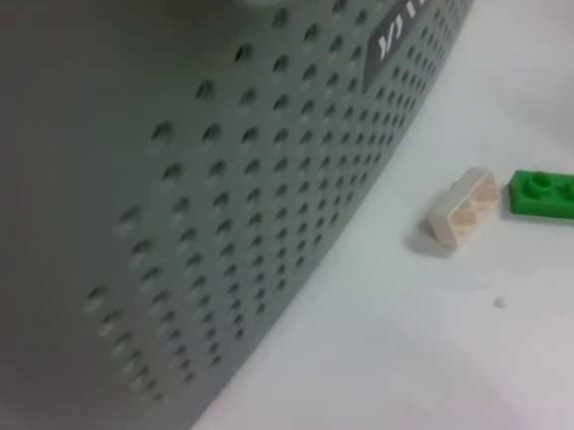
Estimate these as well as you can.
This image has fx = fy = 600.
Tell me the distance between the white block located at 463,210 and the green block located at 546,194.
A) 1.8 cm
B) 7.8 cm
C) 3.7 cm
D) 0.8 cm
C
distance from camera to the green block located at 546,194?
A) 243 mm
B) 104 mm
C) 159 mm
A
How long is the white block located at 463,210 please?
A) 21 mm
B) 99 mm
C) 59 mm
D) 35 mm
D
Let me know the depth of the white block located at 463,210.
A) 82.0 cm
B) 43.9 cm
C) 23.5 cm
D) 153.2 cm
C
